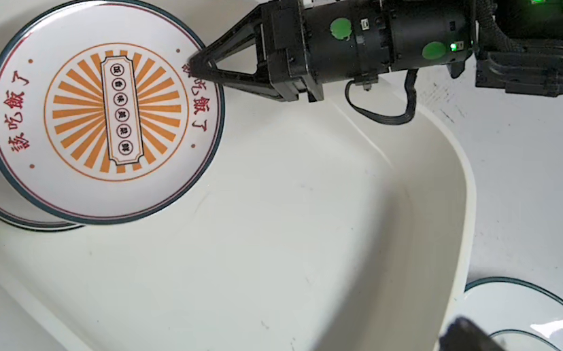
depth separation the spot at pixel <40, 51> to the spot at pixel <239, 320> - 0.07m
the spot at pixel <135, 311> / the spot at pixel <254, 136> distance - 0.20m
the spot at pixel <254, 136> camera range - 0.49m
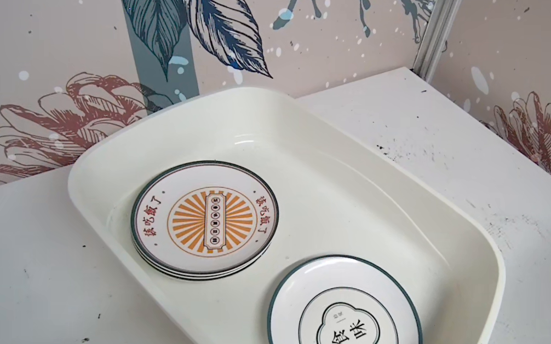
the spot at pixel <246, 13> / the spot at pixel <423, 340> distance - 0.52m
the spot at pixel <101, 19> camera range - 0.52m
